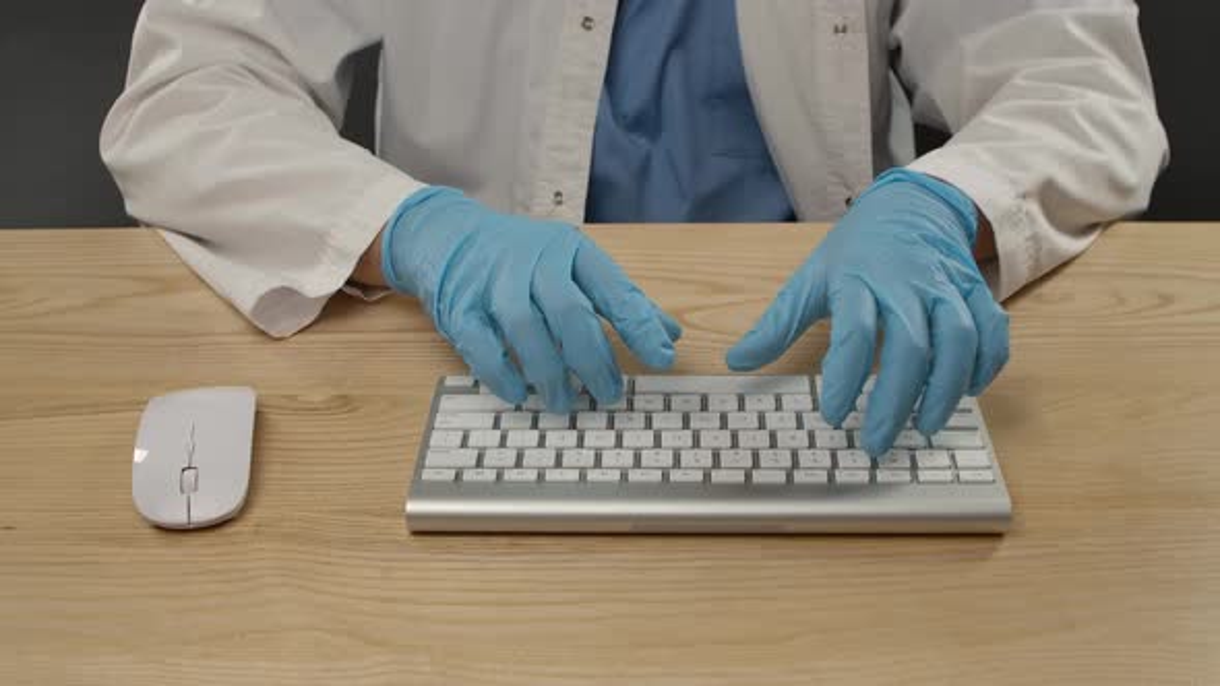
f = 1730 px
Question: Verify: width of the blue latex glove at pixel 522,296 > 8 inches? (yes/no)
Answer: No

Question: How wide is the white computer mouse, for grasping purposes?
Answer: Side to side, the width of the white computer mouse is about 2.3 inches.

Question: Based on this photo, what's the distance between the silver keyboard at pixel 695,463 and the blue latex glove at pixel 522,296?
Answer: The distance of the silver keyboard at pixel 695,463 from the blue latex glove at pixel 522,296 is about 5.1 inches.

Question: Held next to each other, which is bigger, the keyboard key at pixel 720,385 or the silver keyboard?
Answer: Measured along its longest side, the larger of the keyboard key at pixel 720,385 and the silver keyboard is the silver keyboard.

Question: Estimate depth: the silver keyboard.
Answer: The image puts the silver keyboard at a depth of 32.9 inches.

